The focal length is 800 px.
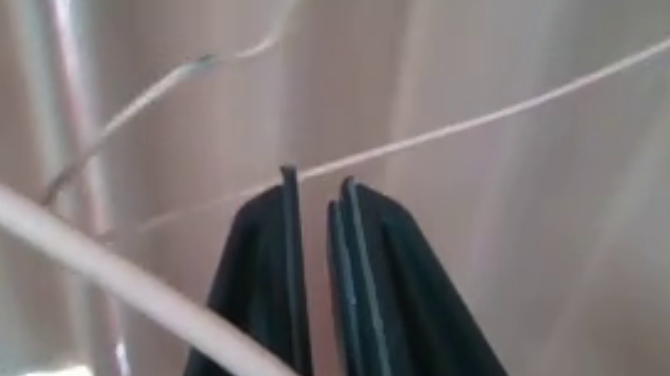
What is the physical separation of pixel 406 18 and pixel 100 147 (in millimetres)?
301

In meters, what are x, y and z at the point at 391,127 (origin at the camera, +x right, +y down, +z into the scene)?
(0.043, -0.047, 0.644)

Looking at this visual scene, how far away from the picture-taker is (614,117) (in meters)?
0.596

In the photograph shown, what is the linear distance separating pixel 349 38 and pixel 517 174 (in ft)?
0.581

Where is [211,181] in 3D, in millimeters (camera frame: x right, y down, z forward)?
(-113, -5, 726)

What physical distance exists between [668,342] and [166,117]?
49.1cm

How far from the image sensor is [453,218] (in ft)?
2.286

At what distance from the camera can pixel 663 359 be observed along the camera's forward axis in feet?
2.508

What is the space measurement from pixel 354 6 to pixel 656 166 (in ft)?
0.826

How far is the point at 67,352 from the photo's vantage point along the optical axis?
3.413 ft

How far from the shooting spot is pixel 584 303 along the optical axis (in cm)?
73.2

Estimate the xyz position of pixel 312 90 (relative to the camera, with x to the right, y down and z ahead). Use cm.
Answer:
(-1.9, -7.5, 63.0)

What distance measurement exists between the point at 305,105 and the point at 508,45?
0.527 feet

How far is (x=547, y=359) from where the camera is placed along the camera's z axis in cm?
79.3

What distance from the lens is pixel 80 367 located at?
1050mm

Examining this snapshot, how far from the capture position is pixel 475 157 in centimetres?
64.9

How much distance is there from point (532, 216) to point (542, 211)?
1.0 centimetres

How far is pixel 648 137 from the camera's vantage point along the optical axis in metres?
0.599
